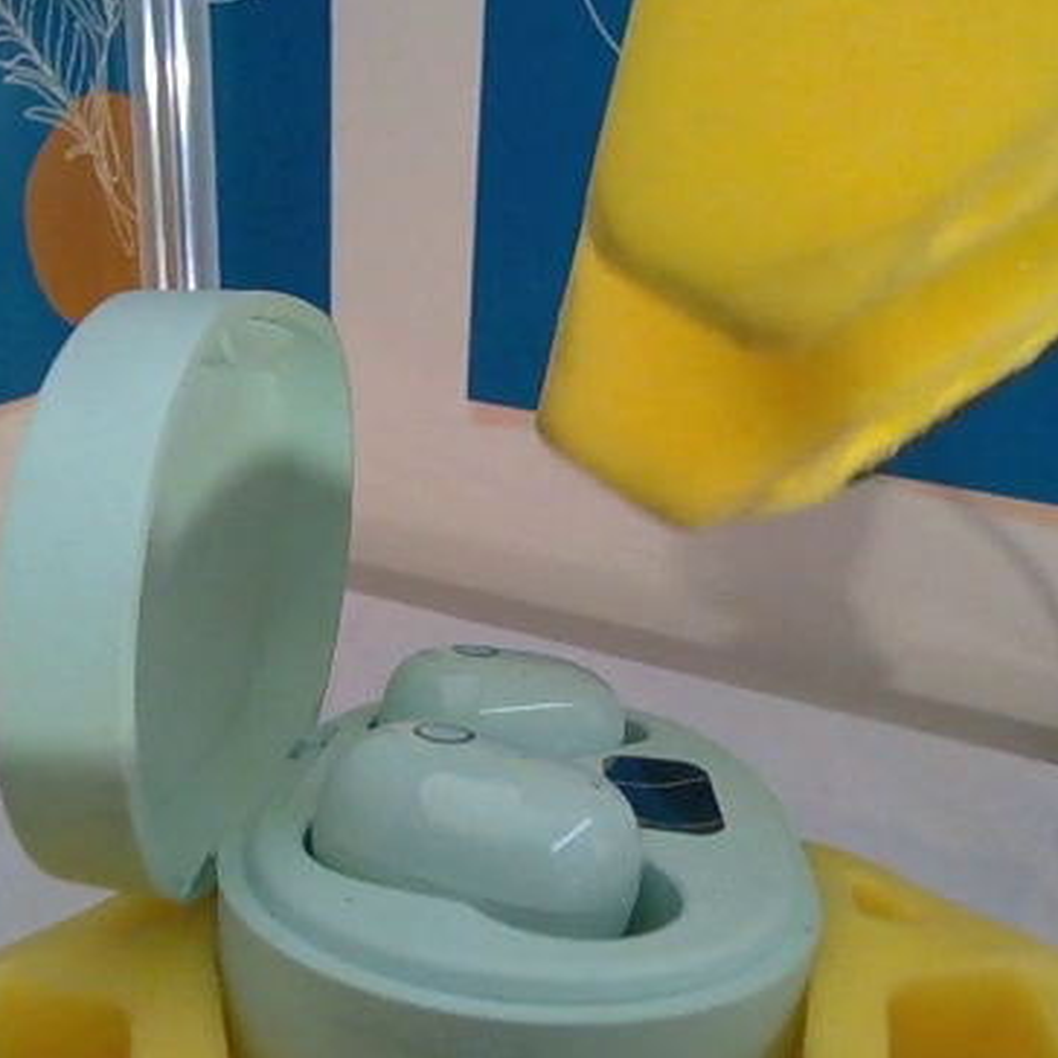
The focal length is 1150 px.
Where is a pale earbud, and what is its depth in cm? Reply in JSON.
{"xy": [434, 809], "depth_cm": 6.5}
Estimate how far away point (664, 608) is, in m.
0.785
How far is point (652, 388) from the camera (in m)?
0.082
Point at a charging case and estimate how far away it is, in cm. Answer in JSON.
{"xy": [434, 1047], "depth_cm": 5.9}
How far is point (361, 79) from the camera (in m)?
0.761
